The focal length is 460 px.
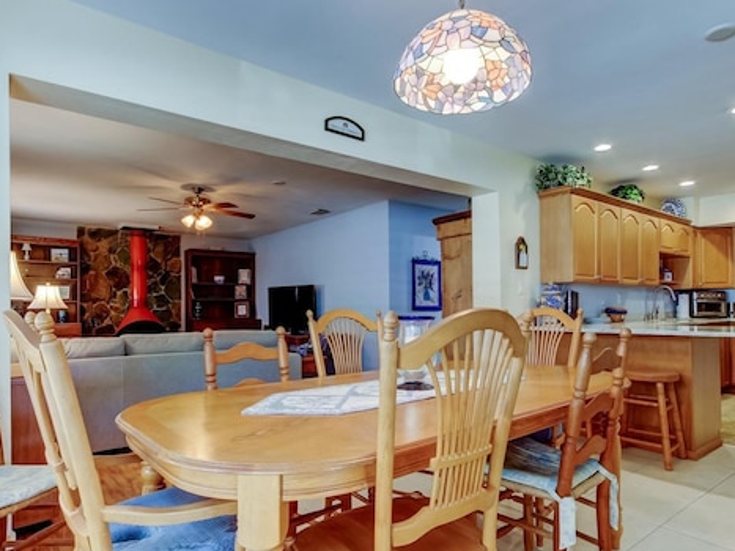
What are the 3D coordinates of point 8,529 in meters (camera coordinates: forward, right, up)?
(2.00, -1.53, -1.09)

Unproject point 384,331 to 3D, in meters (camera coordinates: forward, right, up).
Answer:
(0.93, 0.04, -0.11)

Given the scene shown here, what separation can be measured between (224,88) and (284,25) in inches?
19.2

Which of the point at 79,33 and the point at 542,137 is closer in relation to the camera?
the point at 79,33

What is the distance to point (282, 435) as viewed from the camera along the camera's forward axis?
120 centimetres

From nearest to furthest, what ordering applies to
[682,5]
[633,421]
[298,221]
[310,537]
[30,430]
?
[310,537], [682,5], [30,430], [633,421], [298,221]

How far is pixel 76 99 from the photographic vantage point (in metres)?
2.22

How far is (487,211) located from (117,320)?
6.52m

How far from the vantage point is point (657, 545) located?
2019 millimetres

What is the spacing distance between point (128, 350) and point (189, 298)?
4.93 metres

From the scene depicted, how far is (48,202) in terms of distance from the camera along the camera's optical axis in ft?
19.9

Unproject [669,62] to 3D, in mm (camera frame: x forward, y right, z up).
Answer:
(2611, 1718, 1206)

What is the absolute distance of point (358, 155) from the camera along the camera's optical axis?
3.08 m

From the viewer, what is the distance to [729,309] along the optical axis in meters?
5.89

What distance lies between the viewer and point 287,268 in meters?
8.02

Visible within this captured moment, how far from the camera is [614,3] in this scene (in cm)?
212

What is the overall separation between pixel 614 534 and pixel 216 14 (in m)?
2.99

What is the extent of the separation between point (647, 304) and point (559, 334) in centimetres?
395

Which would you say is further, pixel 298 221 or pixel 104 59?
pixel 298 221

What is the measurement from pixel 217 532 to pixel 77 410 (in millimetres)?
494

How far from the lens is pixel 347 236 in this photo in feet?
21.7

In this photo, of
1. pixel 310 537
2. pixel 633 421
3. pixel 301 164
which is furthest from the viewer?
pixel 301 164

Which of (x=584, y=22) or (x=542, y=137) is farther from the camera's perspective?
(x=542, y=137)
